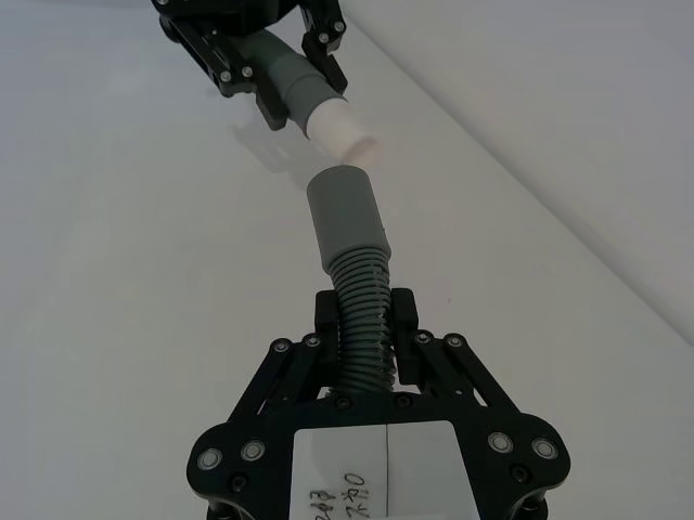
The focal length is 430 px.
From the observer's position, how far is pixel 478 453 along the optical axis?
0.100 m

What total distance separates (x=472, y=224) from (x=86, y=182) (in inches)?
11.06

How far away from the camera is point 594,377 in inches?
10.11

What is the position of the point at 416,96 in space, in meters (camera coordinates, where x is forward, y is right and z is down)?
(0.409, 0.065, -0.157)

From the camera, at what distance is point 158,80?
1.231 feet

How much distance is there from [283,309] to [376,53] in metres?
0.319

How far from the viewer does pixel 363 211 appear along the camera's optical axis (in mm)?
169

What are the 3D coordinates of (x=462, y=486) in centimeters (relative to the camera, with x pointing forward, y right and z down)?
(9.1, 2.4, 4.9)

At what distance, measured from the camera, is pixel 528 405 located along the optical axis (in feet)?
0.794

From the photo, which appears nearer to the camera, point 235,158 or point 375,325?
point 375,325

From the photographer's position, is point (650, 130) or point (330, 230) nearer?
point (330, 230)

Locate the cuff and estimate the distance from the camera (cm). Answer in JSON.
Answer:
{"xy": [345, 217], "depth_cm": 16.8}

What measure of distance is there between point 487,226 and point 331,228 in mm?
188

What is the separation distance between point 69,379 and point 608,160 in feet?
1.222

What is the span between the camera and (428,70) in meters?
0.421

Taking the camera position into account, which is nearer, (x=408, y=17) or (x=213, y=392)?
(x=213, y=392)

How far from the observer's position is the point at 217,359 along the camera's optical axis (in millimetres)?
236

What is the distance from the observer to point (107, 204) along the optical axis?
0.291 metres
